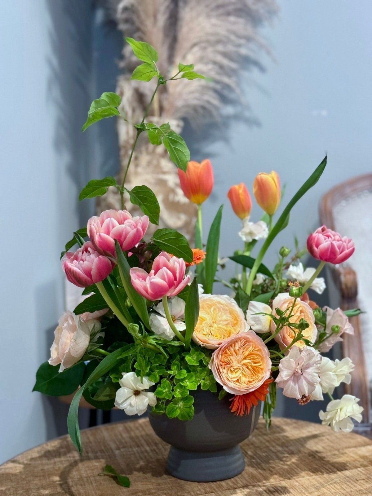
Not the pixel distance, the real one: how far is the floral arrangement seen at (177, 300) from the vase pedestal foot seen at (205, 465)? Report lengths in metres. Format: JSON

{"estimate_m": 0.258}

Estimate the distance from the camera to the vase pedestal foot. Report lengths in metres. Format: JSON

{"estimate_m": 1.094}

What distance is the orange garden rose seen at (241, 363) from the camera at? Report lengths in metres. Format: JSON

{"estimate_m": 0.992}

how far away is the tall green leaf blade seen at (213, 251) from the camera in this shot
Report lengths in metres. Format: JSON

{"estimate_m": 1.142}

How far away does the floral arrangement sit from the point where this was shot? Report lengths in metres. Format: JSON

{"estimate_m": 1.017}

